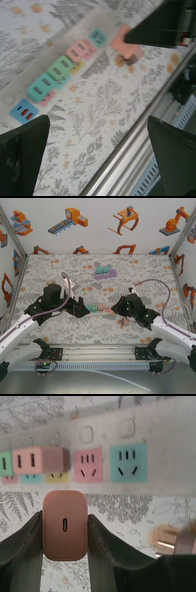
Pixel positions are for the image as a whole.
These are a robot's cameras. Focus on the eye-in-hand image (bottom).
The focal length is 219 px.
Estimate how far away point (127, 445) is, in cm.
19.5
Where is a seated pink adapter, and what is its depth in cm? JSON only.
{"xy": [40, 460], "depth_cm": 19.8}
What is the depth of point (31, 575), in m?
0.100
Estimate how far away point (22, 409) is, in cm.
31.0
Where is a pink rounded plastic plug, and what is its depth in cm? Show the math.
Position in the image: (64, 537)
Endpoints: (65, 490), (65, 561)
Size in pixels = 561 - 490 = 71 px
Physical size ≈ 4.4 cm
Distance from the camera = focal length × physical size / size in pixels = 219 × 4.4 / 71 = 13.6 cm
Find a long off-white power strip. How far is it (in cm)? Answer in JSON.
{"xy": [172, 418], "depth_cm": 17.0}
